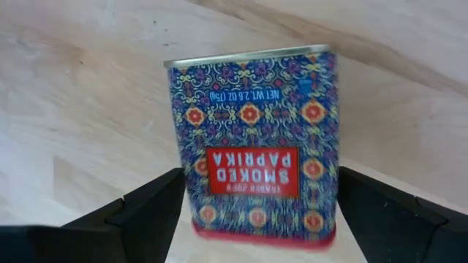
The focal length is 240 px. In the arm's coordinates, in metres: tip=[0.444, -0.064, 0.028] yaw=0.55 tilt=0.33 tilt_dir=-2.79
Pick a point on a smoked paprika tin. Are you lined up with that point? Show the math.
Smoked paprika tin: pixel (254, 98)
Where the gripper would land: (257, 175)
Offset right in the image ≈ 0.002 m
Offset up in the image ≈ 0.038 m
Image right, in the arm's axes = (cos(yaw), sin(yaw)) = (cos(0.55), sin(0.55)) = (0.853, 0.523)
Image up, in the arm's axes = (-sin(yaw), cos(yaw)) = (-0.523, 0.853)
Move = offset right × image right + offset up × image up = 0.002 × (0.853, 0.523) + 0.038 × (-0.523, 0.853) = (-0.018, 0.033) m
Target = tip + move = (0.444, -0.064) + (-0.018, 0.033) = (0.426, -0.031) m
Distance to move = √((-0.018)² + 0.033²) = 0.038 m
Lined up (within 0.02 m)? 0.038 ≥ 0.02, so no
